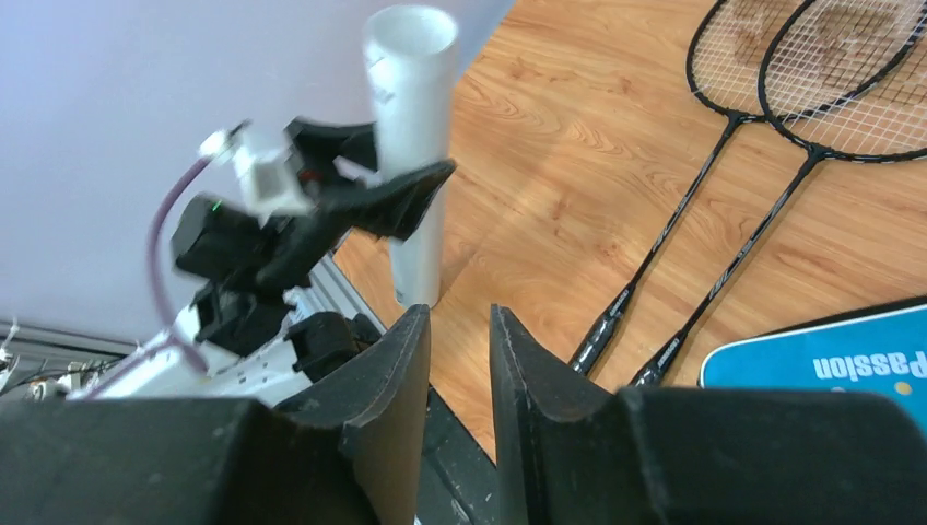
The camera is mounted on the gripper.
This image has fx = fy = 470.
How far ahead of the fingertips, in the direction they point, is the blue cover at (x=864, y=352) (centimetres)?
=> About 9.9 centimetres.
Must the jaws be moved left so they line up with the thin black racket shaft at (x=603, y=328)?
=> No.
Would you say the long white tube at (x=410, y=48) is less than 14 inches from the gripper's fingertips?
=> Yes.
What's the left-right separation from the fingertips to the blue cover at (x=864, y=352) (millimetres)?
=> Right 328 millimetres.
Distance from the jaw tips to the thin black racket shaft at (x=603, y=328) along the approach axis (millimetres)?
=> About 181 millimetres.
